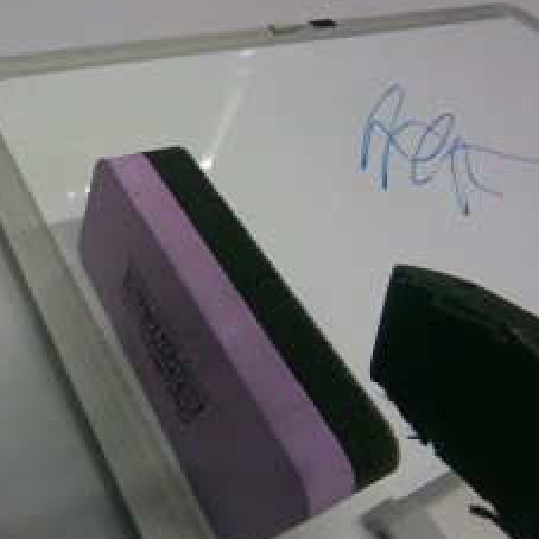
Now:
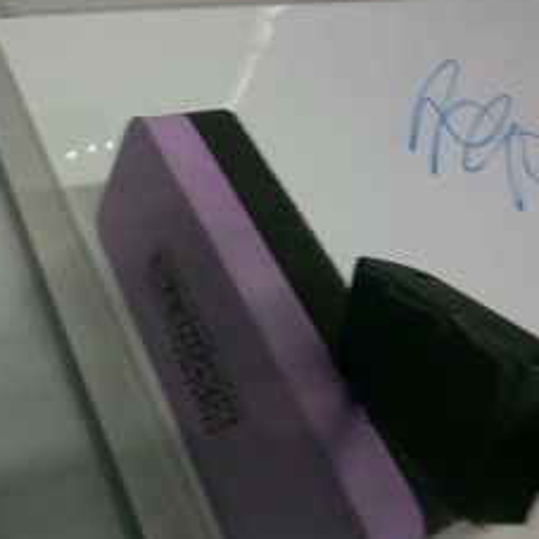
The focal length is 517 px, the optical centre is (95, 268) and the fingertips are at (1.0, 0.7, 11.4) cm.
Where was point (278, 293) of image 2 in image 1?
[226, 297]
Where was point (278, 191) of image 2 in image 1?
[225, 211]
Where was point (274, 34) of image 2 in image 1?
[234, 77]
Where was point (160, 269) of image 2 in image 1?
[132, 285]
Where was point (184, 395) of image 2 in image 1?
[162, 395]
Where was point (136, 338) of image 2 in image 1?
[119, 350]
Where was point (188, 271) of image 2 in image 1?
[153, 284]
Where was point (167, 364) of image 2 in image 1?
[145, 368]
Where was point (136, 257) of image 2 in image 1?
[112, 277]
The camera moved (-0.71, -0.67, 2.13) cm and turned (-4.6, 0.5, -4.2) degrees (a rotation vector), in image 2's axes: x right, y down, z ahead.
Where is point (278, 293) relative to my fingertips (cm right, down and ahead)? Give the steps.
In image 1: (226, 297)
Lens distortion: small
Without the rotation = (226, 297) rotated by (4.6, -0.5, 4.2) degrees = (220, 265)
Parallax in x = 220 − 278 = -58 px
Pixels from centre = 220 − 95 = 125 px
Depth = (focal length × move right − pixels from centre × move ahead) ÷ parallax = (517 × (-0.71) − 125 × 2.13) ÷ (-58) = (-367.07 − 266.25) ÷ (-58) = -633.32 ÷ (-58) = 10.9 cm
Right of the camera = (x − centre x) × depth ÷ focal length = (278 − 95) × 10.9 ÷ 517 = 3.9 cm
Down from the camera = (y − centre y) × depth ÷ focal length = (293 − 268) × 10.9 ÷ 517 = 0.5 cm
From the fingertips = (right, down, depth) − fingertips = (3.9, 0.5, 10.9) − (1.0, 0.7, 11.4) = (2.9, -0.2, -0.5) cm
Would closing now pinch that exact spot? maybe
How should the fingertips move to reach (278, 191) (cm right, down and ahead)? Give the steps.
In image 1: (225, 211)
Lens distortion: small
Without the rotation = (225, 211) rotated by (4.6, -0.5, 4.2) degrees = (227, 178)
Parallax in x = 227 − 278 = -51 px
Pixels from centre = 227 − 95 = 132 px
Depth = (focal length × move right − pixels from centre × move ahead) ÷ parallax = (517 × (-0.71) − 132 × 2.13) ÷ (-51) = (-367.07 − 281.16) ÷ (-51) = -648.23 ÷ (-51) = 12.7 cm
Right of the camera = (x − centre x) × depth ÷ focal length = (278 − 95) × 12.7 ÷ 517 = 4.5 cm
Down from the camera = (y − centre y) × depth ÷ focal length = (191 − 268) × 12.7 ÷ 517 = -1.9 cm
From the fingertips = (right, down, depth) − fingertips = (4.5, -1.9, 12.7) − (1.0, 0.7, 11.4) = (3.5, -2.6, 1.3) cm
Would closing now pinch that exact spot? no
